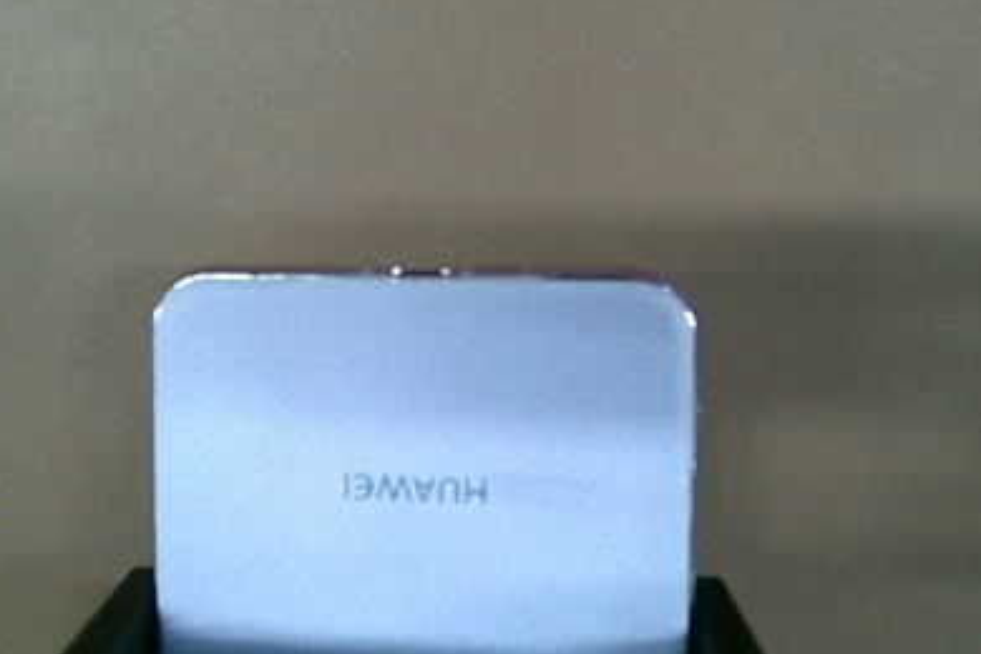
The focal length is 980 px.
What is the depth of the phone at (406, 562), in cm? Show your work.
True size ≈ 7.2 cm
Endpoints: (157, 562), (690, 562)
Apparent size = 690 − 157 = 533 px
Depth = focal length × true size / apparent size = 980 × 7.2 / 533 = 13.2 cm
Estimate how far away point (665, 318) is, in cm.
13.0
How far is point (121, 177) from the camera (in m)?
0.155
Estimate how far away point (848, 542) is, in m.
0.166
